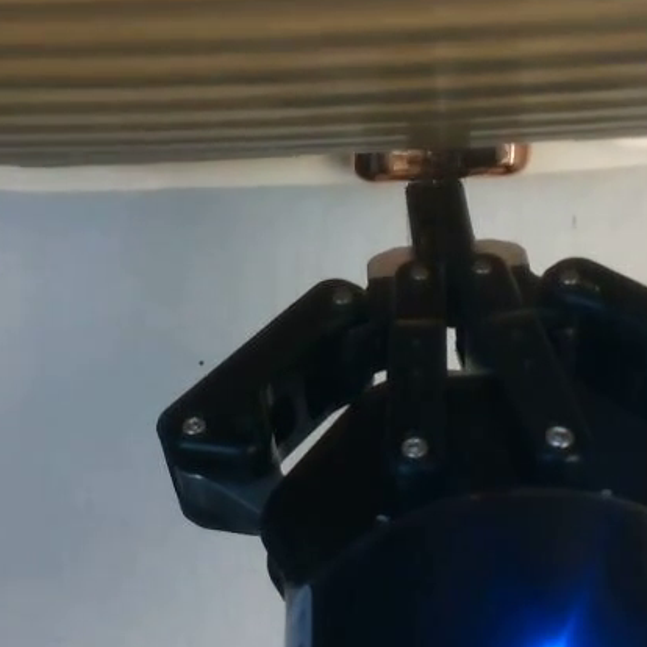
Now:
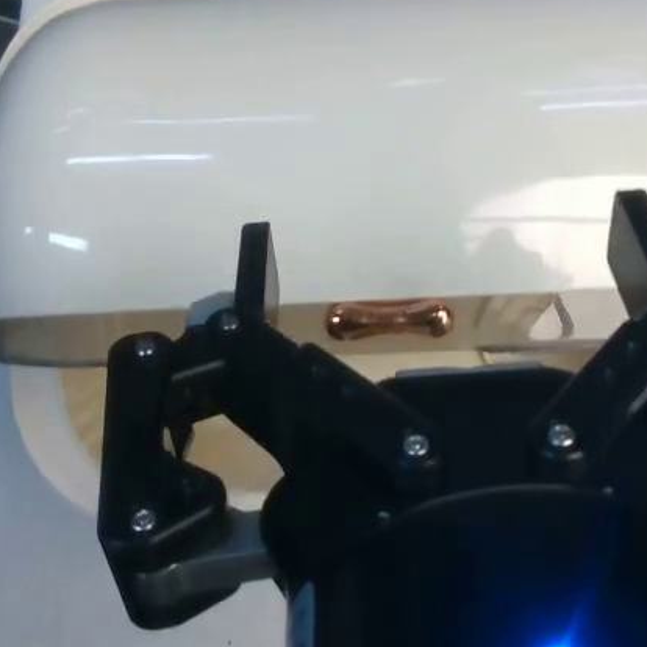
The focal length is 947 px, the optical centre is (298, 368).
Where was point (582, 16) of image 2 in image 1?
out of view
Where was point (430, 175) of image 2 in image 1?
out of view
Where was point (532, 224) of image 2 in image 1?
out of view
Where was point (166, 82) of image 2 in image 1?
out of view
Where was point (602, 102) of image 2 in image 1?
out of view
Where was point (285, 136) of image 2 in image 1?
out of view
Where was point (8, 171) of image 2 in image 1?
out of view
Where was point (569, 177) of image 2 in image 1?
out of view
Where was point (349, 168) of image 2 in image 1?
out of view
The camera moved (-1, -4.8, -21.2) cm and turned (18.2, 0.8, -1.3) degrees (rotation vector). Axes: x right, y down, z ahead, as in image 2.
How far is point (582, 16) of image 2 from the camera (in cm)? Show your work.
Match in image 1: out of view, so can't triangulate
Depth by eye ≈ 34.9 cm
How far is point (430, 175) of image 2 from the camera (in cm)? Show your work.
Match in image 1: out of view, so can't triangulate
Depth by eye ≈ 32.8 cm
